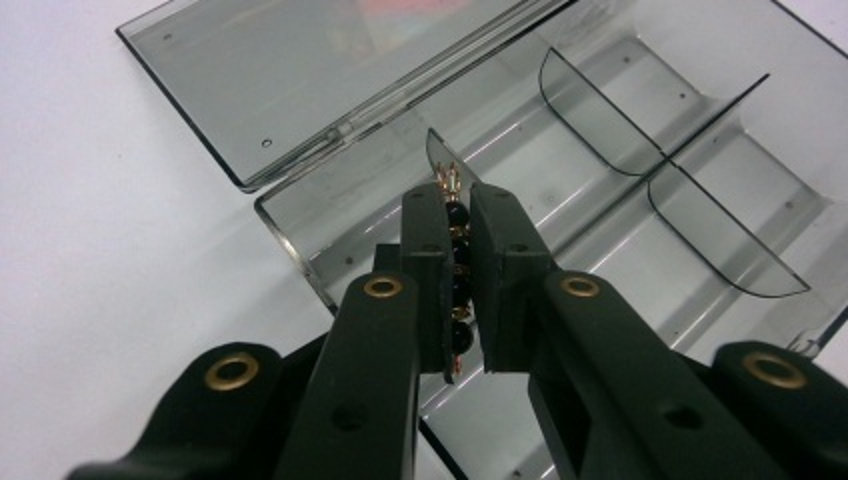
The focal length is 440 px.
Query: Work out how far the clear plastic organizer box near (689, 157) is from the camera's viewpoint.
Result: ~179 millimeters.
